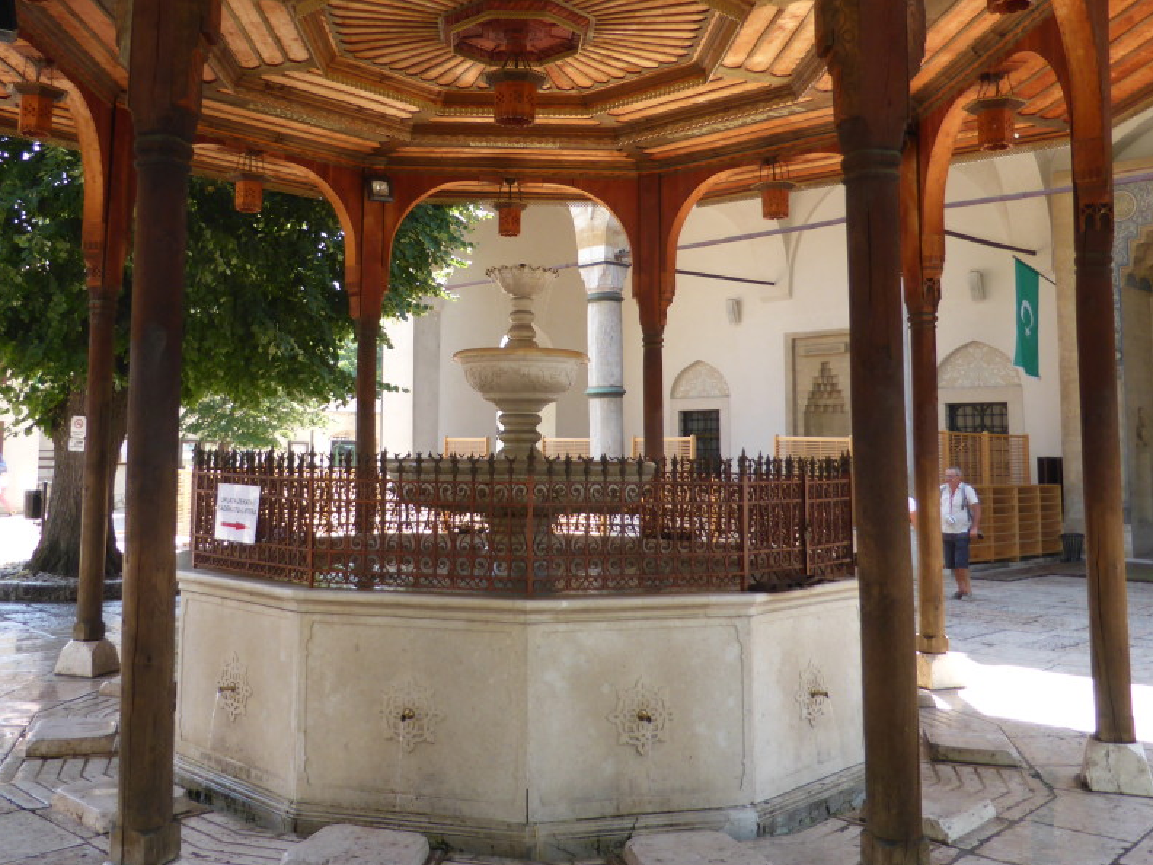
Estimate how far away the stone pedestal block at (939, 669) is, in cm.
697.3
